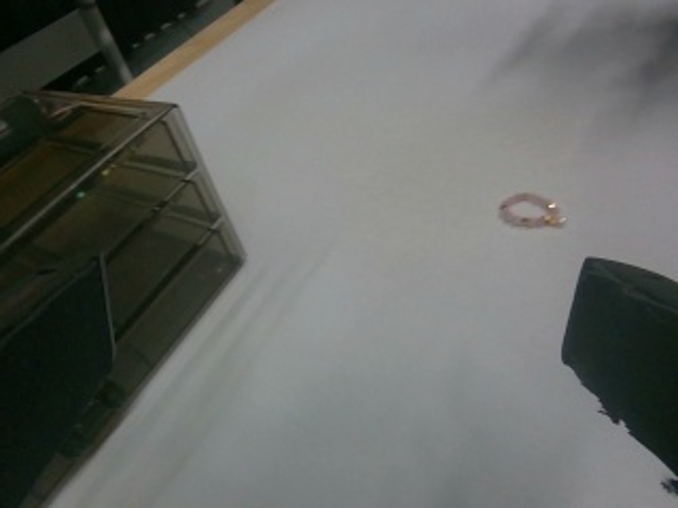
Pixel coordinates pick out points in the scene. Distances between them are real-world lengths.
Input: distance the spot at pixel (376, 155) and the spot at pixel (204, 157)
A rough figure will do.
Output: approximately 13 centimetres
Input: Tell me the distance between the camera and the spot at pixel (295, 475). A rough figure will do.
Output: approximately 19 centimetres
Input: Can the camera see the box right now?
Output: yes
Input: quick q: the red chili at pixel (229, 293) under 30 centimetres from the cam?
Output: not in view
